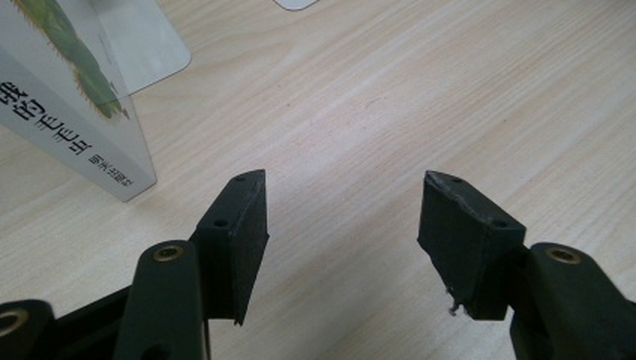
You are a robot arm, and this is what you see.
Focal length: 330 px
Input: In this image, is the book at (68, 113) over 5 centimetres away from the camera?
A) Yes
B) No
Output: A) Yes
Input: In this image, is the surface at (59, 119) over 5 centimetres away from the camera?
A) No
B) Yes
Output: B) Yes
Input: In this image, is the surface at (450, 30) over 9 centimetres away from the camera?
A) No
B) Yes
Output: B) Yes
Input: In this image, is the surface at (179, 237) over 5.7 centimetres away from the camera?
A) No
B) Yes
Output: B) Yes
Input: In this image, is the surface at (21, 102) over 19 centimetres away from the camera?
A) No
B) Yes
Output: A) No
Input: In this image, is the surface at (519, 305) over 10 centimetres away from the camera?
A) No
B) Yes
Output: A) No
